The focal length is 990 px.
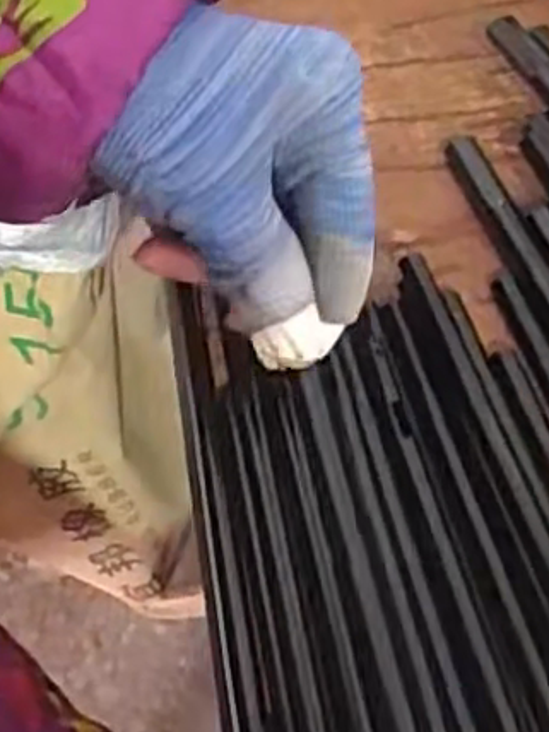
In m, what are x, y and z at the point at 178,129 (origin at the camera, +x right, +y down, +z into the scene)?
(-0.023, -0.058, 0.240)

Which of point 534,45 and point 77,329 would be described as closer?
point 534,45

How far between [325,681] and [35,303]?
0.290 meters

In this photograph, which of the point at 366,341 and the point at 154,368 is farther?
the point at 154,368

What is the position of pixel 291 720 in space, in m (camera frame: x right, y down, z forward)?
(0.003, 0.096, 0.301)

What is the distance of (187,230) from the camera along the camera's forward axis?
25.4cm

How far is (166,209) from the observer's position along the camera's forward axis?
0.248m

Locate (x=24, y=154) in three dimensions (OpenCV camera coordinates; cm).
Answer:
(-6.3, -5.2, 24.1)

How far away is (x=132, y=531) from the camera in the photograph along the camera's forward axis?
705mm

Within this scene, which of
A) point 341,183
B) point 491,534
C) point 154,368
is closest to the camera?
point 341,183

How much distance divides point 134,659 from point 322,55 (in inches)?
29.30

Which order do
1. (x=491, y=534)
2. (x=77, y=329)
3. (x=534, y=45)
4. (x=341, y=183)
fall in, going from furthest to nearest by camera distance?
(x=77, y=329), (x=534, y=45), (x=491, y=534), (x=341, y=183)

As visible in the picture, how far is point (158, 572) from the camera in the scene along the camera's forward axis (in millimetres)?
751

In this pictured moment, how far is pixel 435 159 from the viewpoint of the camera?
1.191 feet

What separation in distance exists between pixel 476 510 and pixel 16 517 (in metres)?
0.451

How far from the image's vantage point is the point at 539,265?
343 mm

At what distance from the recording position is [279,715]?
0.303m

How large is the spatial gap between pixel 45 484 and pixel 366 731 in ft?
1.380

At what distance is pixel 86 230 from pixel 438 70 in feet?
0.558

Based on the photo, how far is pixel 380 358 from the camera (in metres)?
0.313

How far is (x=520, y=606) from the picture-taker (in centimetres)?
29.8

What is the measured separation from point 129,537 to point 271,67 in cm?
51.0

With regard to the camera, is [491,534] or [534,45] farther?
[534,45]
